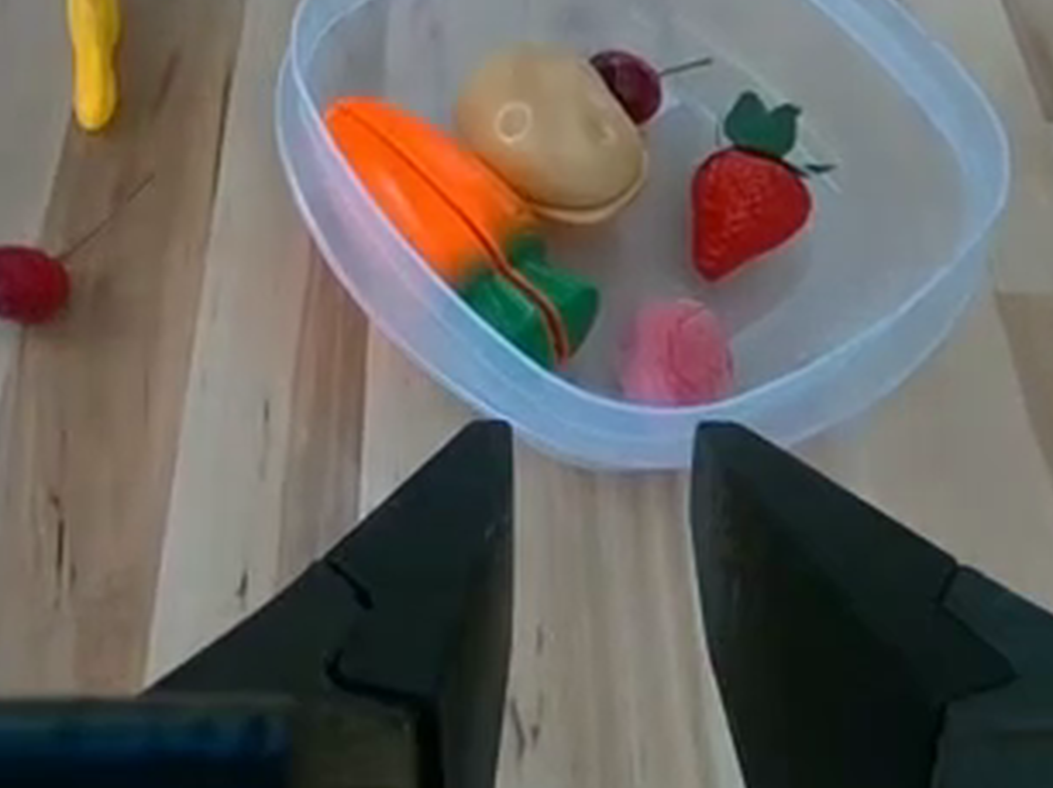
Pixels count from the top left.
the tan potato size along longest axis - 5 cm
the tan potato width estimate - 4 cm
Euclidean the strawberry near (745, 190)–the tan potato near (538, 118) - 6 cm
